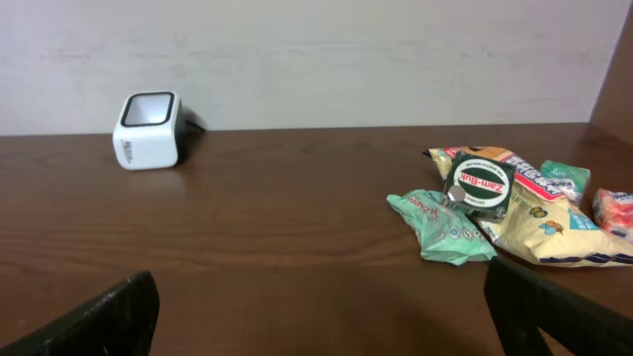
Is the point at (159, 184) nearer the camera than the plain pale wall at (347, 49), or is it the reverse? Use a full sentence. The nearer to the camera, of the point at (159, 184) and the plain pale wall at (347, 49), is the point at (159, 184).
